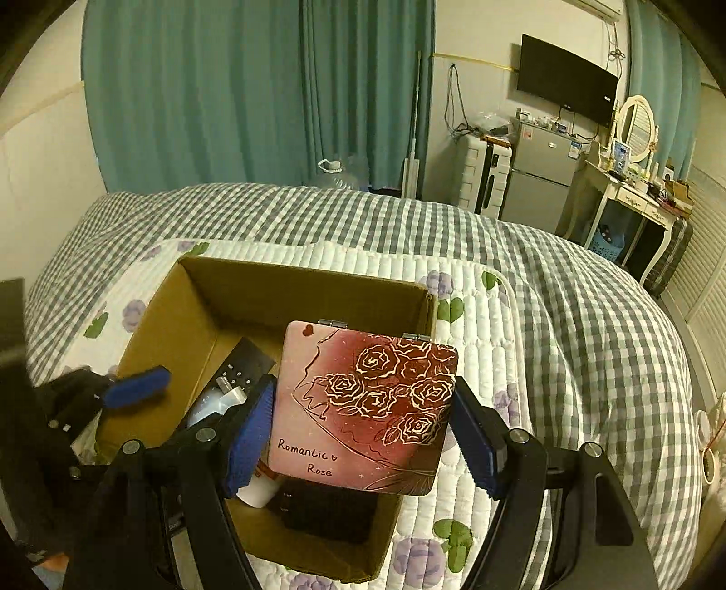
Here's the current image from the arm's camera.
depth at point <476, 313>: 289 mm
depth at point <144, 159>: 745 mm
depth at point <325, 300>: 219 mm
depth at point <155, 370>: 164 mm
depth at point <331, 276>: 193 mm
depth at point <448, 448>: 205 mm
